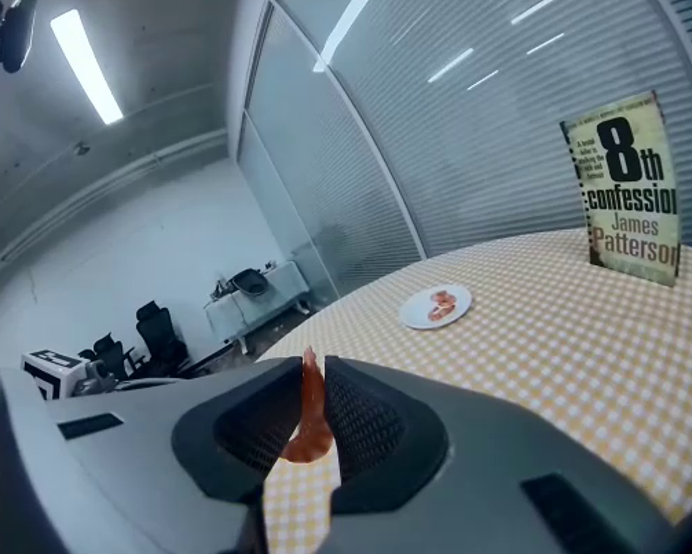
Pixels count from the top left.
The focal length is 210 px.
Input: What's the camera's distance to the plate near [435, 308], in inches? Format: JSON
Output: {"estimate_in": 17.0}
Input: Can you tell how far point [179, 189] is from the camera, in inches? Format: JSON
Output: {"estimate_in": 85.3}
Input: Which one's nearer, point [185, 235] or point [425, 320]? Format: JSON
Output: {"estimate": "point [425, 320]"}
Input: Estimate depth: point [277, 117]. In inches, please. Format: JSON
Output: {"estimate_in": 47.8}
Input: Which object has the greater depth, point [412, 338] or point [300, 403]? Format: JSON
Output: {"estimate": "point [412, 338]"}
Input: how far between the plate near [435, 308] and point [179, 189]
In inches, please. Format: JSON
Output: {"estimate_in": 129.3}
